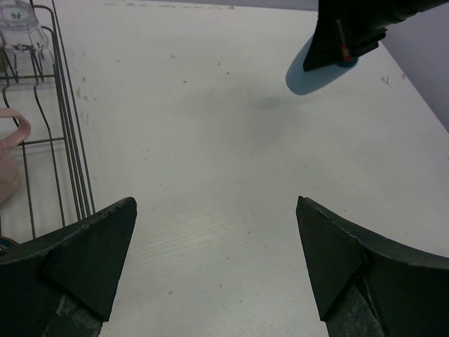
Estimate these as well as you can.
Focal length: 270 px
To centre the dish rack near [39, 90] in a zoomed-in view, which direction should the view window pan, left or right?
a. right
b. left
b
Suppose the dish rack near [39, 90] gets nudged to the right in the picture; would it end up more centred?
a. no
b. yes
b
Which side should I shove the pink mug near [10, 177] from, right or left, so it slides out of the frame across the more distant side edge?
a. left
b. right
a
